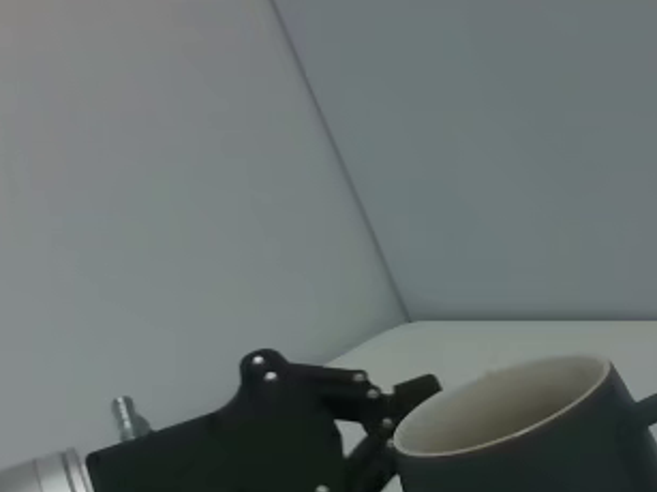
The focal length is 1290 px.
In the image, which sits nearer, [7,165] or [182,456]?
[182,456]

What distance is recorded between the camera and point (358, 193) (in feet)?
3.144

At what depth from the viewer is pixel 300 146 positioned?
3.134ft

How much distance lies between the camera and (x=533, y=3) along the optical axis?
27.93 inches

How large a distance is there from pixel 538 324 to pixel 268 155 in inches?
9.30

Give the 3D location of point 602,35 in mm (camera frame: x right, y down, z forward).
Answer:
(140, -107, 679)

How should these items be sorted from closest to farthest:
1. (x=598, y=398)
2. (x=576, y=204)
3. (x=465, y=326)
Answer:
(x=598, y=398) < (x=576, y=204) < (x=465, y=326)

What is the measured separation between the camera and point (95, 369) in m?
0.876

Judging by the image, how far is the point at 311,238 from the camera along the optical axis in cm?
96.1

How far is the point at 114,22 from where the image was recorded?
0.885m

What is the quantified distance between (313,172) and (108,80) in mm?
168

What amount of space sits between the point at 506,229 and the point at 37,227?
30.6 cm

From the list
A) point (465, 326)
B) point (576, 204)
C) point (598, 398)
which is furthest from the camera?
point (465, 326)

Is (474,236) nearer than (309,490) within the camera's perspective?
No

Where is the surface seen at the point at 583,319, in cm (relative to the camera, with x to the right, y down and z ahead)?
(15.9, 4.6, 80.8)

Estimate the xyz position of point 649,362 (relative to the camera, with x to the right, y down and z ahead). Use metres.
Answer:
(0.170, 0.062, 0.685)

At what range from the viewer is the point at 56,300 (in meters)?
0.863

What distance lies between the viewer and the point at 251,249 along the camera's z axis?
0.935 metres

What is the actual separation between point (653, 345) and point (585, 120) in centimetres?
12.9

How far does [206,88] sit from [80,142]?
101mm

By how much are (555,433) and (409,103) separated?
460 millimetres

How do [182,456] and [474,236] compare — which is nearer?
[182,456]

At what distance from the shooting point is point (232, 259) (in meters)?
0.928
